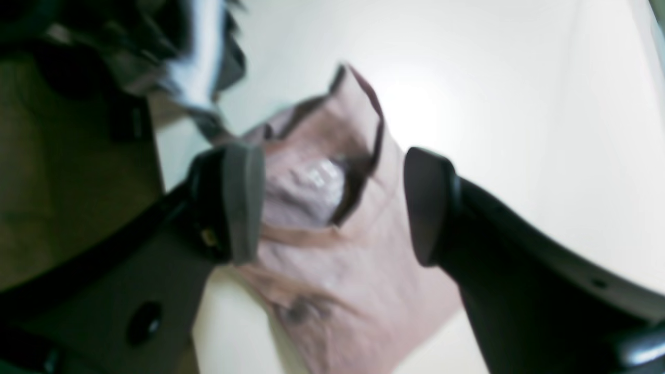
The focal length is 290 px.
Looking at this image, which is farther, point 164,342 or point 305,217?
point 305,217

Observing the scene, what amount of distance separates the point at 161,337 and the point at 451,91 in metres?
0.304

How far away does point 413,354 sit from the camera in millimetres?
265

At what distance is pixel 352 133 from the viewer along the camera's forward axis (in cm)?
25.2

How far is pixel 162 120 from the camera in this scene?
0.730ft

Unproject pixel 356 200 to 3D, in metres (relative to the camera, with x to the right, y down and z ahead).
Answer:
(0.020, 0.012, 0.256)

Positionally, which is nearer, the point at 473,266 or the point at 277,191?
the point at 473,266

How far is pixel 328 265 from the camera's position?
0.825 feet

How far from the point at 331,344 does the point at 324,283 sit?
0.053m

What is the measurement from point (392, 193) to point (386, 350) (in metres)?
0.143

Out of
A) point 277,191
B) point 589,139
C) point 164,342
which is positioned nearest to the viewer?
point 164,342

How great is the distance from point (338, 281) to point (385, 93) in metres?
0.178

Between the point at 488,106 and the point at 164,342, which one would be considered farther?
the point at 488,106

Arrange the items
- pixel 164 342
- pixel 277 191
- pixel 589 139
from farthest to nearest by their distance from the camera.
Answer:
pixel 589 139
pixel 277 191
pixel 164 342

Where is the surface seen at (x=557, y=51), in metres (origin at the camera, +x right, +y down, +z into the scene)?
(0.259, -0.158, 0.326)

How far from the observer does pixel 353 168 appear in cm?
26.0

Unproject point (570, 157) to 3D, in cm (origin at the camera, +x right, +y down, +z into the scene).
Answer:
(27.3, -3.4, 32.4)

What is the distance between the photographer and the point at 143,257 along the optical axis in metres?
0.061

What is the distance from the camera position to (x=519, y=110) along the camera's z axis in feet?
1.011

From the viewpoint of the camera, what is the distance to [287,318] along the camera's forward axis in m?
0.240

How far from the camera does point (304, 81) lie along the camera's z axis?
251 mm

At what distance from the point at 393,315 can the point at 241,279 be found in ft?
0.457

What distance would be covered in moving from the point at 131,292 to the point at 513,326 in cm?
8.3
